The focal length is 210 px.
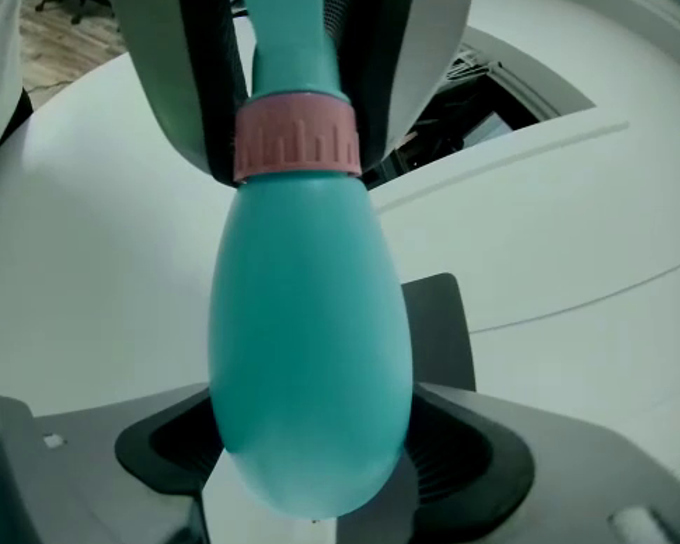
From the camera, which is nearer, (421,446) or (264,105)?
(264,105)

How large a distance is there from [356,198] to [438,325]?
0.315 m

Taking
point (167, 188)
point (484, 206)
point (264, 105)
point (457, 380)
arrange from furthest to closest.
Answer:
point (484, 206) > point (457, 380) > point (167, 188) > point (264, 105)

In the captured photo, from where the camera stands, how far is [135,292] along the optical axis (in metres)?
0.159

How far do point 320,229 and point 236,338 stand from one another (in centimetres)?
4.1

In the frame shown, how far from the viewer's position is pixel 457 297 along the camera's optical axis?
1.043 feet

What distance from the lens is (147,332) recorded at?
0.160m

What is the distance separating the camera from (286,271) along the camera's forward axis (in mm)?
55

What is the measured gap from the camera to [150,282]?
0.175m

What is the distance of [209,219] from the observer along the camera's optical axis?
259mm

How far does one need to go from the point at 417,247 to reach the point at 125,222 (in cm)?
68.4

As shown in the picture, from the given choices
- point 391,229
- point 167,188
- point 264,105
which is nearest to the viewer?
point 264,105

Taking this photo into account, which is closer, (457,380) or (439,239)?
(457,380)

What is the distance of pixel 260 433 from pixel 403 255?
659mm

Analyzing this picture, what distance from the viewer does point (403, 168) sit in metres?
1.110

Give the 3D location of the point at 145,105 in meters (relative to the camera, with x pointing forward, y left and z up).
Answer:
(0.184, 0.279, 0.251)

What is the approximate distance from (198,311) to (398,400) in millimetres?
240

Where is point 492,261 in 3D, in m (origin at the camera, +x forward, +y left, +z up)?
(0.518, -0.415, 0.028)

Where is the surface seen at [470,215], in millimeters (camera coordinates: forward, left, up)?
(583, -393, 168)

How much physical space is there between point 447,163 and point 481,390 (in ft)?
2.236

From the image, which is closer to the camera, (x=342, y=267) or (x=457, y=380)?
(x=342, y=267)

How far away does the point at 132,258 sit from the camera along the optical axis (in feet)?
0.536

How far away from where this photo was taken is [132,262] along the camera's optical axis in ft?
0.533
